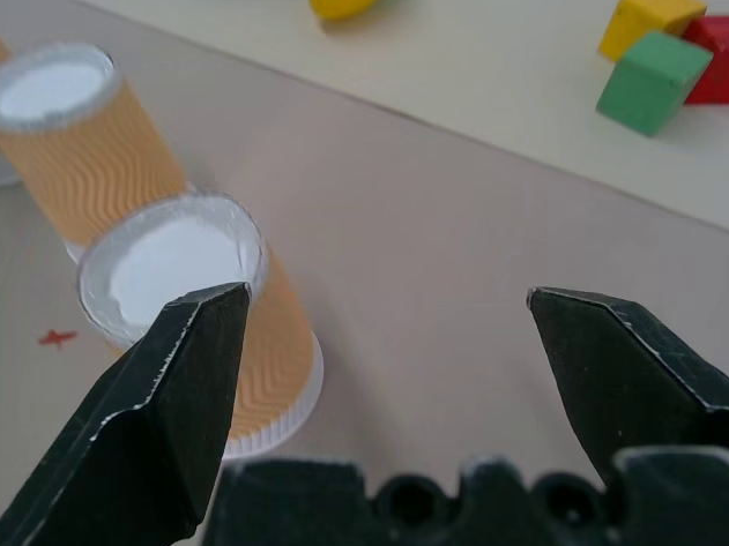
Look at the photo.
> Where along the depth axis is point (220, 237), counting from the camera in millimeters?
~143 mm
> Camera distance of point (625, 125) in millimeters?
~300 mm
> Which of point (648, 129) and point (76, 188) is the camera farther from?
Point (648, 129)
> ok so point (659, 121) and point (295, 79), which one is further away from the camera in this shot
Point (295, 79)
